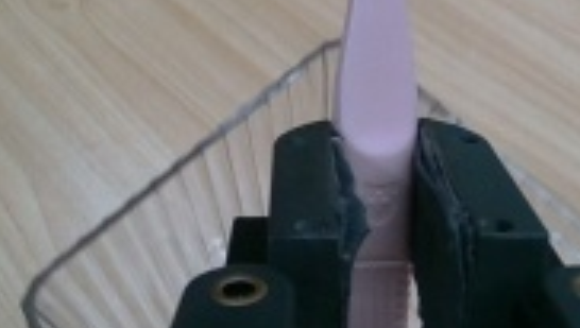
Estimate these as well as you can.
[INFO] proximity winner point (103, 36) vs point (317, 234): Point (317, 234).
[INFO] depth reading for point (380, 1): 9.8 cm.
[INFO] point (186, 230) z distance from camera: 16.2 cm.
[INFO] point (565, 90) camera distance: 29.0 cm.
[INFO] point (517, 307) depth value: 7.5 cm.
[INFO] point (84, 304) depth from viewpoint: 15.1 cm.
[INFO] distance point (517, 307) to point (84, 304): 10.3 cm.
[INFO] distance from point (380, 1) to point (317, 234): 3.9 cm.
